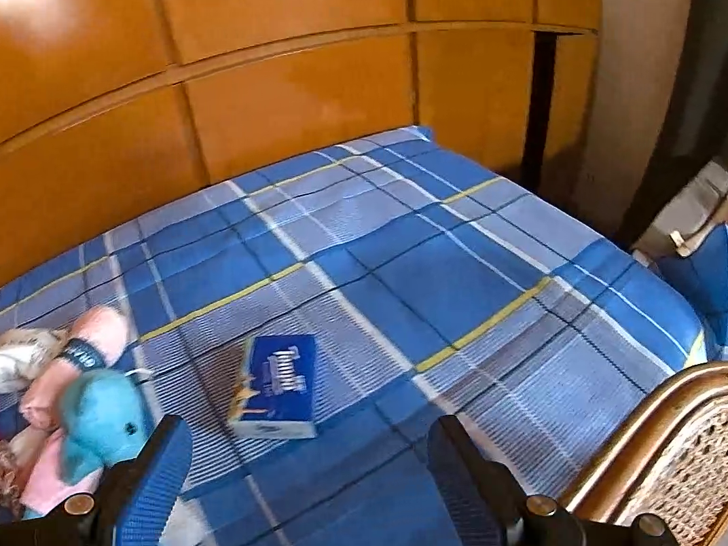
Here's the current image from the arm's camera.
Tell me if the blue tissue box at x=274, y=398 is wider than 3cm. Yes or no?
yes
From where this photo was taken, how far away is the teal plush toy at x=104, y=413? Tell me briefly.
It's about 22.3cm away.
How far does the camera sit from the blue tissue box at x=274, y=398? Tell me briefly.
25.2cm from the camera.
